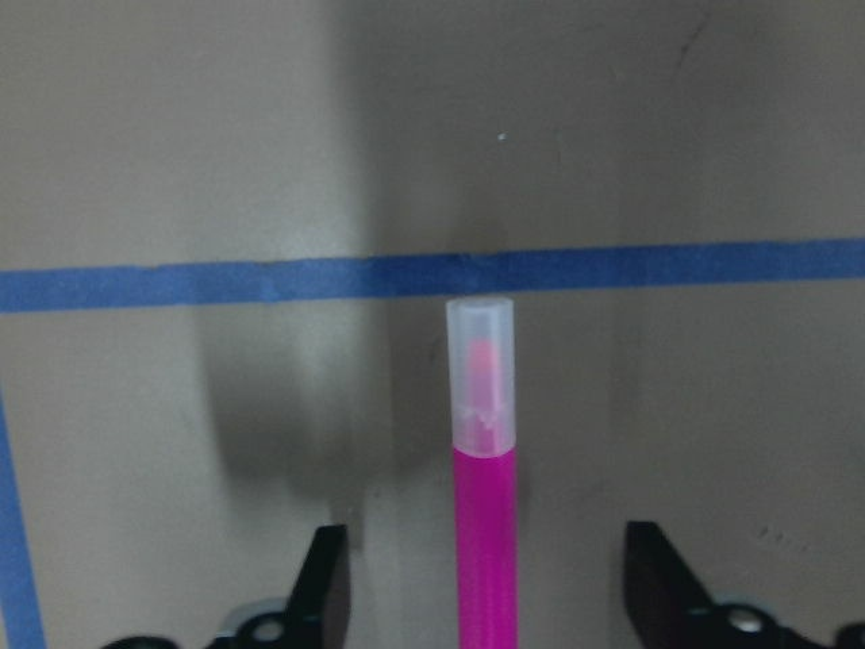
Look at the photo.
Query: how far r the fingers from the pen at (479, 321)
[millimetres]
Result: 61 mm
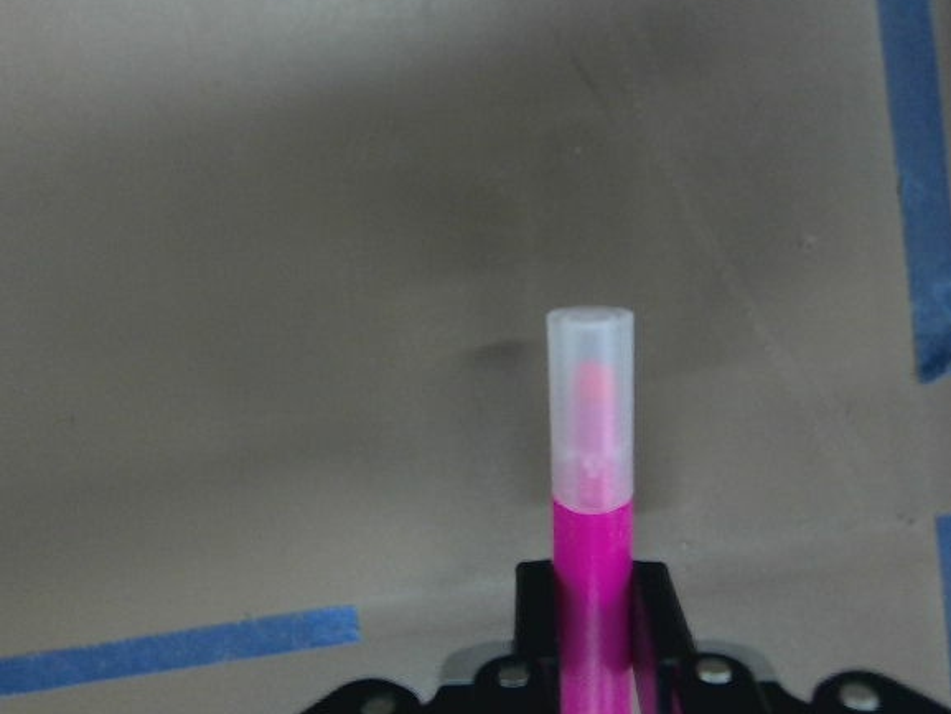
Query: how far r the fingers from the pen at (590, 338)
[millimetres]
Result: 60 mm
